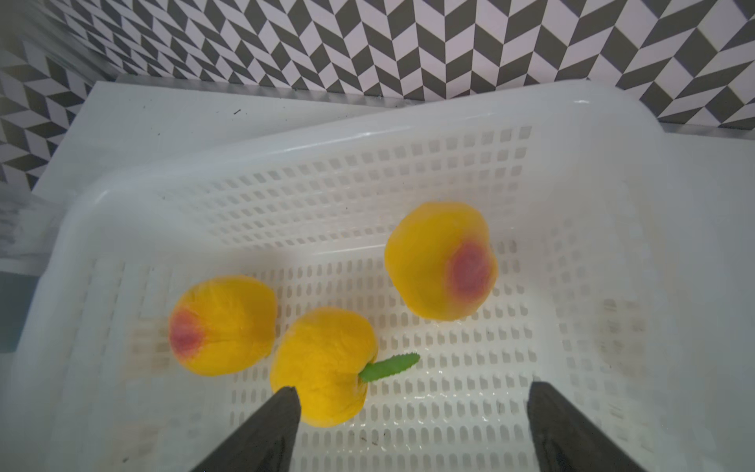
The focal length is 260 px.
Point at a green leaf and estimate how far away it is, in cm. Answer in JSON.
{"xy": [389, 367], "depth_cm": 19.4}
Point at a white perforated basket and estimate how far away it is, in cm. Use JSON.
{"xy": [367, 138], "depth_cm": 15.5}
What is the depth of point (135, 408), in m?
0.18
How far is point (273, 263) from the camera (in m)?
0.26
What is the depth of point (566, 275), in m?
0.18
